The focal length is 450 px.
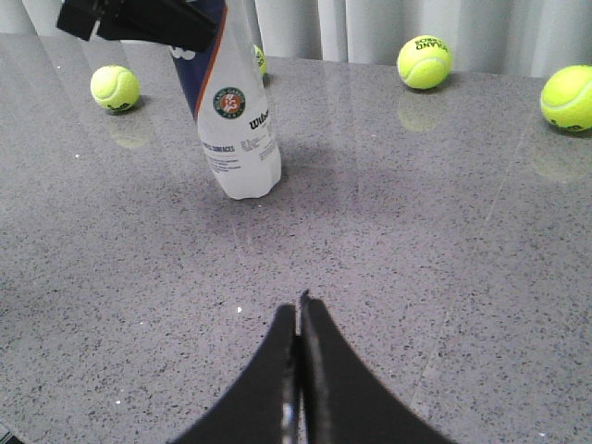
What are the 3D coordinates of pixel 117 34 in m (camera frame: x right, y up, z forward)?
(-0.129, 0.129, 0.337)

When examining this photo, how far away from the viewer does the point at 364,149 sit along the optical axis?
0.525 metres

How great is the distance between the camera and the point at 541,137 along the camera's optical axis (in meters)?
0.495

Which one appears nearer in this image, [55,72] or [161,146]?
[161,146]

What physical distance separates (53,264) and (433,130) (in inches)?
16.94

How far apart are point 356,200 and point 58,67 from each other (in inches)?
29.41

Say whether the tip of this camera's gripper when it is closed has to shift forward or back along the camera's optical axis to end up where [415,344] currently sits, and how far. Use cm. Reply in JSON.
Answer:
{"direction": "forward", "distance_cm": 20.2}

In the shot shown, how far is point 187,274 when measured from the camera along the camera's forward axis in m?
0.404

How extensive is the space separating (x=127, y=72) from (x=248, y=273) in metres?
0.435

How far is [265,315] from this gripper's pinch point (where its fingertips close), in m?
0.246

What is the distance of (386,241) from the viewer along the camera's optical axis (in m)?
0.401

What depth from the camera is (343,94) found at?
64.7 centimetres

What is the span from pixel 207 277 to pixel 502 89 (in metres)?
0.451

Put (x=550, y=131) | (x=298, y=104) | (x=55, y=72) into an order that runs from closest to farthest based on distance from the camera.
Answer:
(x=550, y=131)
(x=298, y=104)
(x=55, y=72)

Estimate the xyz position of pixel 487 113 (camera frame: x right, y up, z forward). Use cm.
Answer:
(23.4, 11.8, 55.0)

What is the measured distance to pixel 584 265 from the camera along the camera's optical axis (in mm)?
353

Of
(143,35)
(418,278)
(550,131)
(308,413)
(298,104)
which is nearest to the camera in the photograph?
(308,413)

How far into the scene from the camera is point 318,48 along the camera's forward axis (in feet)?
2.514

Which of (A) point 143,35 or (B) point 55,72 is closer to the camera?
(A) point 143,35

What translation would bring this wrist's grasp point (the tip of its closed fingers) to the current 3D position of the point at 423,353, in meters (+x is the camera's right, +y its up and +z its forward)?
(0.086, -0.065, 0.196)

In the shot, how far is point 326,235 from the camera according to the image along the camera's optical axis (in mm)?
419

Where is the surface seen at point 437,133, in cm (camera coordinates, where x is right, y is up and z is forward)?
(16.8, 9.0, 53.0)

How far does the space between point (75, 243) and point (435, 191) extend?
0.361 metres

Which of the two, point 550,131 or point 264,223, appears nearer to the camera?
point 264,223

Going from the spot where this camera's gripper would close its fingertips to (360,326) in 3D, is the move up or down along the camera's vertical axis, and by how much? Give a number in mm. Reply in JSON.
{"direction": "down", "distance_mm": 53}

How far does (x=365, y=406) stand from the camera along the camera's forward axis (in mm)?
69

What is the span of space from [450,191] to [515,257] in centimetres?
9.8
